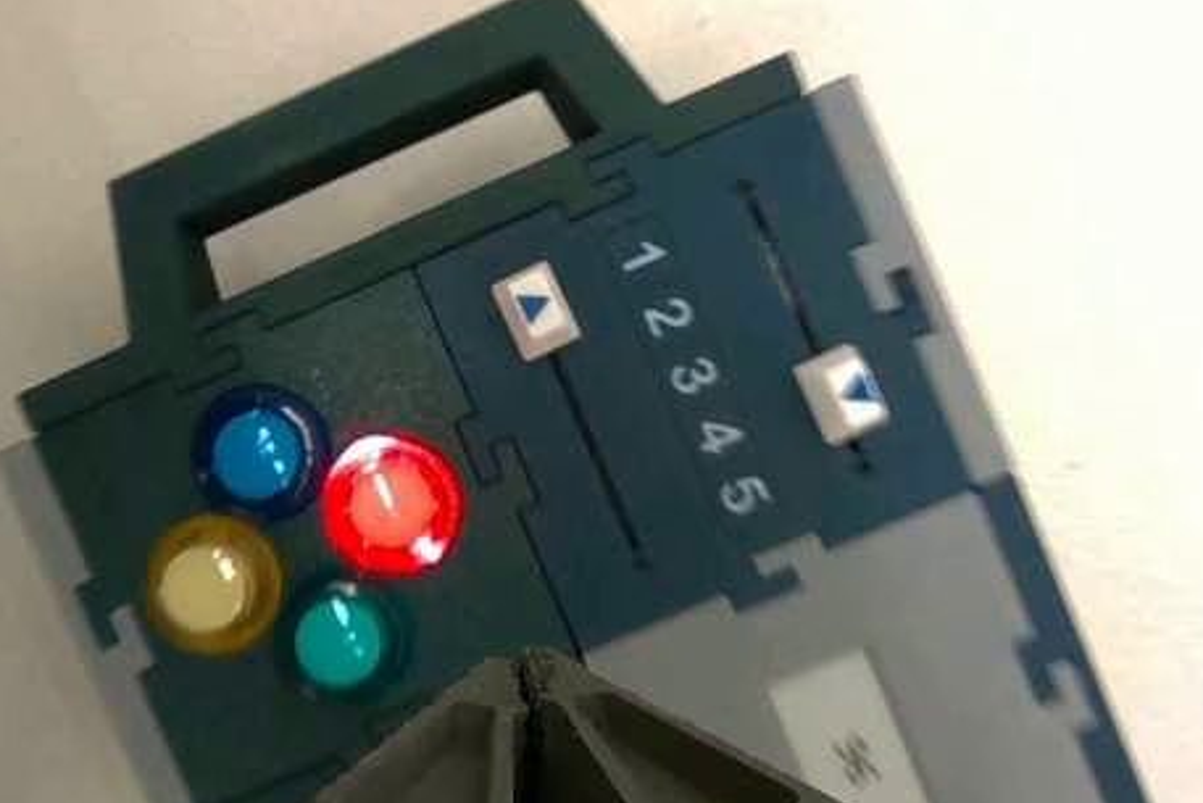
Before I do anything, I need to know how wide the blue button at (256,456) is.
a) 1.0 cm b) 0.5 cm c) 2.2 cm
c) 2.2 cm
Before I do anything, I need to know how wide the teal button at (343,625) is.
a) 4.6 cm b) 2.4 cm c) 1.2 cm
b) 2.4 cm
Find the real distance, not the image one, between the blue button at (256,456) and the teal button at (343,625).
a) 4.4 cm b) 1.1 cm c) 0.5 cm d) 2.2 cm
a) 4.4 cm
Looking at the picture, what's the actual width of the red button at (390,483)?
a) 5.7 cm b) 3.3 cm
b) 3.3 cm
